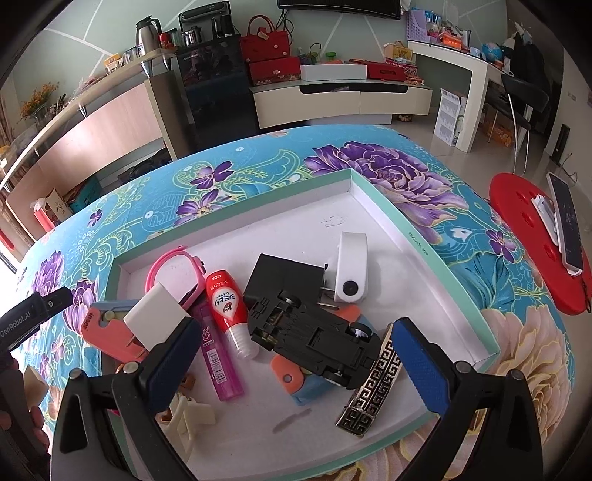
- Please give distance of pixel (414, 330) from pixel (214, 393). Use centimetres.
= 14.0
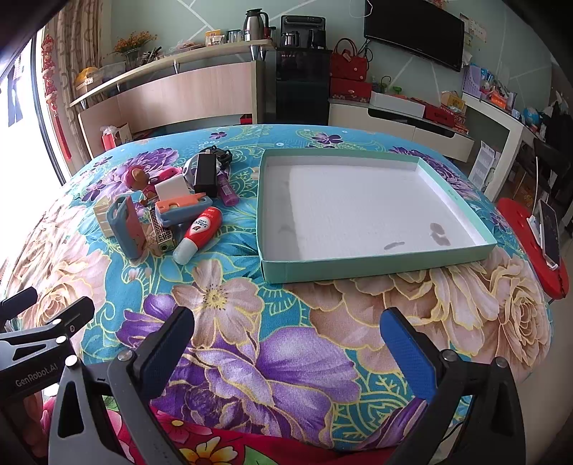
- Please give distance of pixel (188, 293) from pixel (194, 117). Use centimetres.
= 161.9
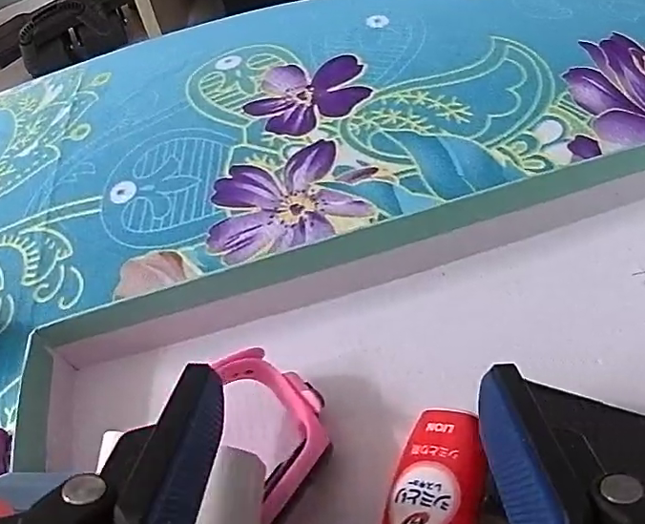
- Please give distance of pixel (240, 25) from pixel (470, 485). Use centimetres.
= 30.9
